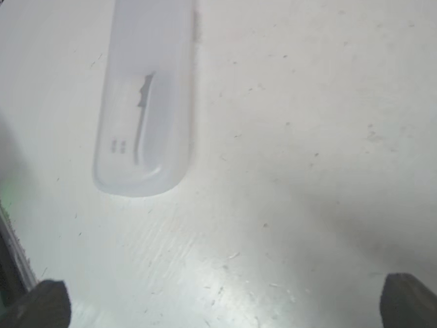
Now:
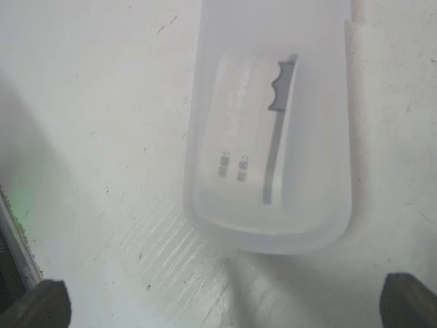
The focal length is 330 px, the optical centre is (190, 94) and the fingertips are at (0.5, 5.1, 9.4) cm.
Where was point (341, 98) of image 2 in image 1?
[178, 93]
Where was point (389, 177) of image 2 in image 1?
[204, 138]
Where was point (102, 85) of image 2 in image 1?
[55, 107]
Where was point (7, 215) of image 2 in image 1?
out of view
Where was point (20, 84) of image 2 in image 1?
[6, 115]
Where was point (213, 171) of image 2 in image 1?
[108, 150]
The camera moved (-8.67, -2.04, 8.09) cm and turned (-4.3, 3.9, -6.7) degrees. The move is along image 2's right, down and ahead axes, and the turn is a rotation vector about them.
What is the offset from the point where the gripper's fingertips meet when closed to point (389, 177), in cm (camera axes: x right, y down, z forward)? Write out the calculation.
Match in image 1: (204, 138)
Lens distortion: small
Without the rotation = (204, 138) rotated by (4.3, -3.9, 6.7) degrees = (178, 113)
Shift in x = 178 - 389 = -211 px
Pixels from centre = 178 - 190 = -12 px
Depth = (focal length * move right - pixels from centre * move ahead) / shift = (330 * (-8.67) - (-12) * 8.09) / (-211) = (-2861.1 - (-97.08)) / (-211) = -2764.02 / (-211) = 13.1 cm
Right of the camera ≈ 7.8 cm
Down from the camera ≈ 3.0 cm
From the fingertips = (right, down, depth) - fingertips = (7.8, 3.0, 13.1) - (0.5, 5.1, 9.4) = (7.3, -2.1, 3.7) cm
Between the fingers? no
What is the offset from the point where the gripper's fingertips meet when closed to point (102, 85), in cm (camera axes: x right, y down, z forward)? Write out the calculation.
Match in image 1: (55, 107)
Lens distortion: small
Without the rotation = (55, 107) rotated by (4.3, -3.9, 6.7) degrees = (29, 65)
Shift in x = 29 - 102 = -73 px
Pixels from centre = 29 - 190 = -161 px
Depth = (focal length * move right - pixels from centre * move ahead) / shift = (330 * (-8.67) - (-161) * 8.09) / (-73) = (-2861.1 - (-1302.49)) / (-73) = -1558.61 / (-73) = 21.4 cm
Right of the camera = (x - centre x) * depth / focal length = (102 - 190) * 21.4 / 330 = -5.7 cm
Down from the camera = (y - centre y) * depth / focal length = (85 - 94) * 21.4 / 330 = -0.6 cm
From the fingertips = (right, down, depth) - fingertips = (-5.7, -0.6, 21.4) - (0.5, 5.1, 9.4) = (-6.2, -5.7, 12.0) cm
Between the fingers? no
